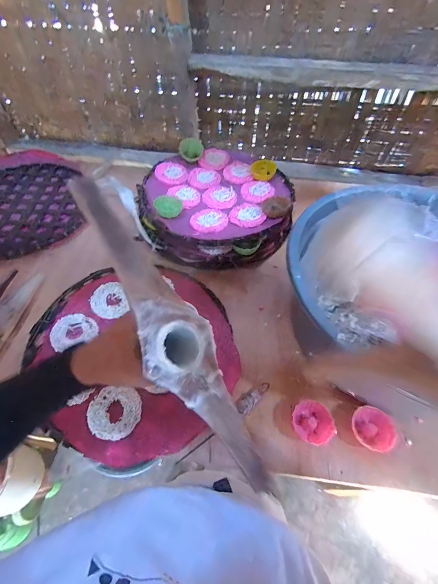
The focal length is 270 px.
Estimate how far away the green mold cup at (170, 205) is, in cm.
60.8
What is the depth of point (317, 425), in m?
0.41
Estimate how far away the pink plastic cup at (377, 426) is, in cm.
42.7
